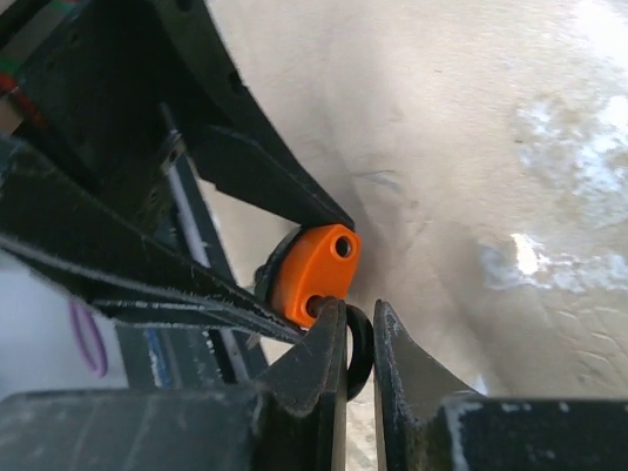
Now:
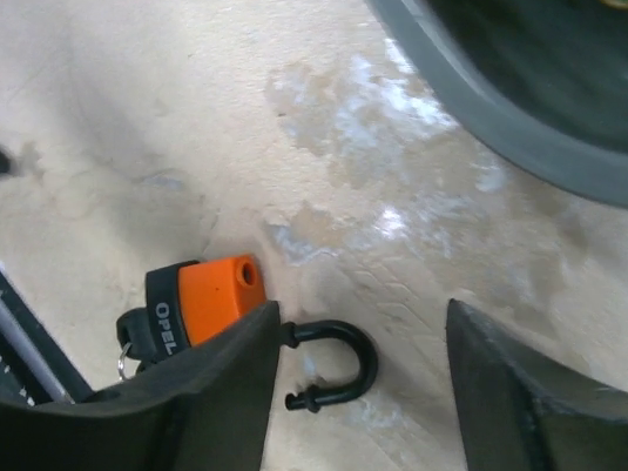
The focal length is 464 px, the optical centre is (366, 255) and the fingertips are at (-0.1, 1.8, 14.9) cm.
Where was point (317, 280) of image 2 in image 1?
[513, 309]
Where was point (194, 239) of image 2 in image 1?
[397, 239]
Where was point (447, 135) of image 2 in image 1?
out of view
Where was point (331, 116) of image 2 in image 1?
[573, 152]
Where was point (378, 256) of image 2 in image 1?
[590, 303]
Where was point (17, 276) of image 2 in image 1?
[226, 234]
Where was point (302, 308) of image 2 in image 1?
[490, 332]
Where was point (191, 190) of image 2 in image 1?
[407, 194]
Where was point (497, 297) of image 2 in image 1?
out of view
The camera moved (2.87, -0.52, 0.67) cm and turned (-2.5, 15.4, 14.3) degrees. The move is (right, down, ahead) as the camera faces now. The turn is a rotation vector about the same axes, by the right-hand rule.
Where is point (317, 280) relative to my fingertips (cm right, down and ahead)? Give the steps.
In image 1: (513, 309)
Lens distortion: small
With the camera's turn undone = (513, 309) rotated by (2.5, -15.4, -14.3) degrees = (390, 266)
Parallax in x = 390 − 317 = 73 px
Pixels from centre = 390 − 366 = 24 px
Depth = (focal length × move right − pixels from centre × move ahead) ÷ parallax = (464 × 2.87 − 24 × 0.67) ÷ 73 = (1331.68 − 16.08) ÷ 73 = 1315.6 ÷ 73 = 18.0 cm
Right of the camera = (x − centre x) × depth ÷ focal length = (317 − 366) × 18.0 ÷ 464 = -1.9 cm
Down from the camera = (y − centre y) × depth ÷ focal length = (280 − 255) × 18.0 ÷ 464 = 1.0 cm
Offset = (right, down, depth) − fingertips = (-1.9, 1.0, 18.0) − (-0.1, 1.8, 14.9) = (-1.8, -0.8, 3.1) cm
Between the fingers? no
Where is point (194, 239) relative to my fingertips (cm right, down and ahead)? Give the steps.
In image 1: (397, 239)
Lens distortion: small
With the camera's turn undone = (397, 239) rotated by (2.5, -15.4, -14.3) degrees = (264, 227)
Parallax in x = 264 − 194 = 70 px
Pixels from centre = 264 − 366 = -102 px
Depth = (focal length × move right − pixels from centre × move ahead) ÷ parallax = (464 × 2.87 − (-102) × 0.67) ÷ 70 = (1331.68 − (-68.34)) ÷ 70 = 1400.02 ÷ 70 = 20.0 cm
Right of the camera = (x − centre x) × depth ÷ focal length = (194 − 366) × 20.0 ÷ 464 = -7.4 cm
Down from the camera = (y − centre y) × depth ÷ focal length = (239 − 255) × 20.0 ÷ 464 = -0.7 cm
Offset = (right, down, depth) − fingertips = (-7.4, -0.7, 20.0) − (-0.1, 1.8, 14.9) = (-7.3, -2.5, 5.1) cm
Between the fingers? no
